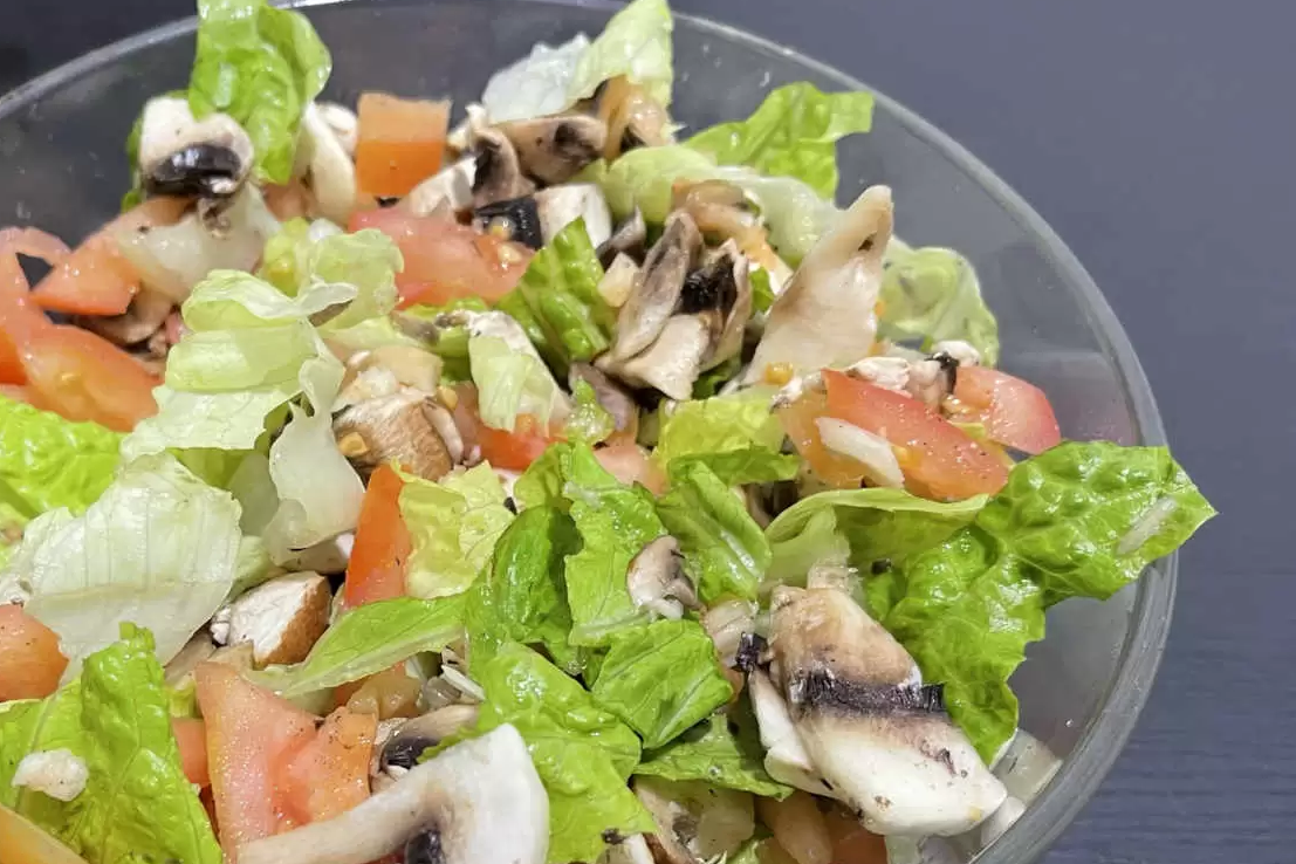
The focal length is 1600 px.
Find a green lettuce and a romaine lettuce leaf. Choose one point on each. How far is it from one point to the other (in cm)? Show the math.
Green lettuce: at (1035, 569), depth ≈ 26.4 cm
Romaine lettuce leaf: at (370, 644), depth ≈ 26.0 cm
Gap across the image ≈ 11.0 cm
Depth gap = 26.4 − 26.0 = 0.4 cm
Distance = √(gap across the image² + depth gap²) = √(11.0² + 0.4²) = 11.0 cm
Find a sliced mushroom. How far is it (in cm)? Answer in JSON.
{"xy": [439, 848], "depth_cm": 22.6}
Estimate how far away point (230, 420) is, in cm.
29.5
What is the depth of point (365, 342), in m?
0.317
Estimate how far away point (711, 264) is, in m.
0.315
